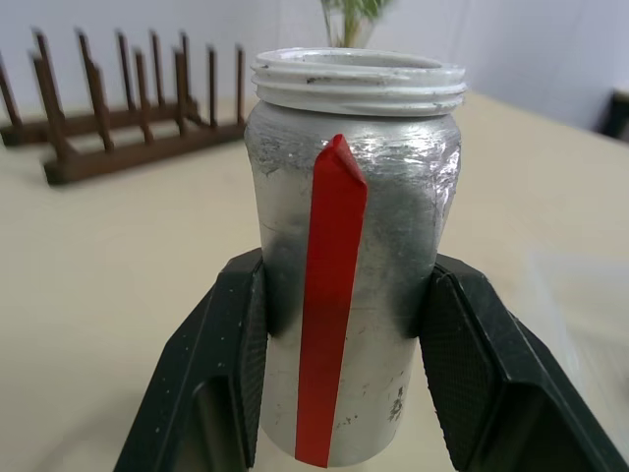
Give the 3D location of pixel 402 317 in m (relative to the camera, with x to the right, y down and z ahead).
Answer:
(0.019, 0.017, 0.083)

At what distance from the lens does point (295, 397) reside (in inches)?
3.65

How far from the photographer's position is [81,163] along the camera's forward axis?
0.29 m

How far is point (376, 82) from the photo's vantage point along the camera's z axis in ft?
0.21

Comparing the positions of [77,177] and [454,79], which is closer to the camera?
[454,79]

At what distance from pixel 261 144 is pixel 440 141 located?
3.3cm

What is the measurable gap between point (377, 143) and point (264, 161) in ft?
0.07

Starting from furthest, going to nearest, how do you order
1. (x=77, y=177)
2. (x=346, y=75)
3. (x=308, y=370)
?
(x=77, y=177) → (x=308, y=370) → (x=346, y=75)

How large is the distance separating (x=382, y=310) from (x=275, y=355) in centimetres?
3.0

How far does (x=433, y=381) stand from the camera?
0.272 ft

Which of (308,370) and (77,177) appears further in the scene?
(77,177)

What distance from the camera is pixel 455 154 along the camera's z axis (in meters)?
0.07

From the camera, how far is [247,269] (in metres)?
0.08

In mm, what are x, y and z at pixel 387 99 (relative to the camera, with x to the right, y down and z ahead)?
(13, -23, 65)

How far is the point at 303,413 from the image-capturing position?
93mm

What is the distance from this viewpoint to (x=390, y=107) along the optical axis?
0.07 metres

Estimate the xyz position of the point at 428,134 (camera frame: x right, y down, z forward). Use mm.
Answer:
(21, -19, 70)

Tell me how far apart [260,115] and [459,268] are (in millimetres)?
52

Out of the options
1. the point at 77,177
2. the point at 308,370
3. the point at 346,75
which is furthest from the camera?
the point at 77,177

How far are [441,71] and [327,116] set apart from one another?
2.1cm

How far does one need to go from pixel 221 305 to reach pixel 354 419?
4.6 centimetres

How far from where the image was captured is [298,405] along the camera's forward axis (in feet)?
0.30

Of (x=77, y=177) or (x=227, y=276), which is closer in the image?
(x=227, y=276)
